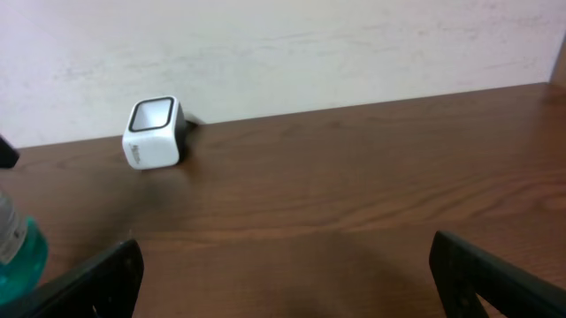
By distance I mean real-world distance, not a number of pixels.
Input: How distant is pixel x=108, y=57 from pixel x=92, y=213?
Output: 310 mm
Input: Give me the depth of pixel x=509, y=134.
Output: 443 mm
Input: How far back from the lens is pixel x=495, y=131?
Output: 459 mm
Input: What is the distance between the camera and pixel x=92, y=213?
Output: 409 mm
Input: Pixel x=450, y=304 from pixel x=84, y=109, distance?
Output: 708 mm
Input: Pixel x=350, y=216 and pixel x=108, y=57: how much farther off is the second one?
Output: 207 mm
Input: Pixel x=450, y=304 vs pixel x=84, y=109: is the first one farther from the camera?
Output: no
